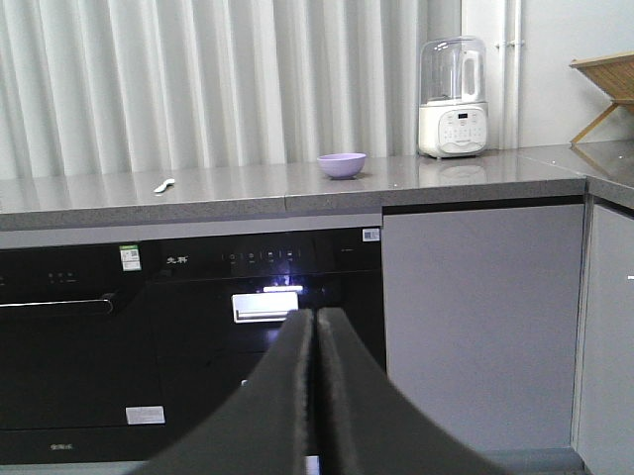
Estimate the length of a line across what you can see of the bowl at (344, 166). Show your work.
Physical span ≈ 11.8 cm
Opposite edges: (320, 166), (362, 166)
Apparent span = 362 - 320 = 42 px
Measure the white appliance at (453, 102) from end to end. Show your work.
Physical span ≈ 35.5 cm
Opposite edges: (453, 38), (453, 155)
Apparent span = 155 - 38 = 117 px
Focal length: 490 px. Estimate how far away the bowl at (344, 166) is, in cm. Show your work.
Distance from the camera = focal length × physical span / apparent span = 490 × 11.8 / 42 = 137.7 cm
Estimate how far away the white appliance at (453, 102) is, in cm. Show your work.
Distance from the camera = focal length × physical span / apparent span = 490 × 35.5 / 117 = 148.7 cm
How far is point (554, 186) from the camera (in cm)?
110.0
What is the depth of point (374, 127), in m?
1.782
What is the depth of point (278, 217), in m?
1.185
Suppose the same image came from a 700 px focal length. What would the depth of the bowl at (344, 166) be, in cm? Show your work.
Distance from the camera = focal length × physical span / apparent span = 700 × 11.8 / 42 = 196.7 cm
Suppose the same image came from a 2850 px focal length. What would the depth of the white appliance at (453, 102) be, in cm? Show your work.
Distance from the camera = focal length × physical span / apparent span = 2850 × 35.5 / 117 = 864.7 cm
